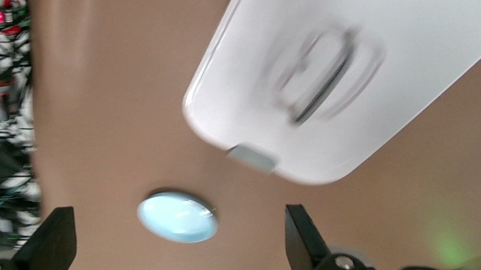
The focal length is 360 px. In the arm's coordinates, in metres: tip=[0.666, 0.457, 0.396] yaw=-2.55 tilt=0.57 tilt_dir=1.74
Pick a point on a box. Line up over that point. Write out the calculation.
Box: pixel (341, 36)
Going straight down, the gripper lands at: (249, 3)
Offset right in the image: about 0.093 m
Offset up in the image: about -0.027 m
Image right, in the arm's axes = (cos(yaw), sin(yaw)) = (cos(-2.55), sin(-2.55)) = (-0.830, -0.558)
Image up, in the arm's axes = (-sin(yaw), cos(yaw)) = (0.558, -0.830)
Move = offset right * image right + offset up * image up = 0.093 * (-0.830, -0.558) + (-0.027) * (0.558, -0.830) = (-0.092, -0.029) m
New position = tip + move = (0.666, 0.457) + (-0.092, -0.029) = (0.574, 0.428) m
Length of the move = sqrt((-0.092)^2 + (-0.029)^2) = 0.096 m
Lined up to begin with (within 0.02 m)? 0.096 >= 0.02, so no
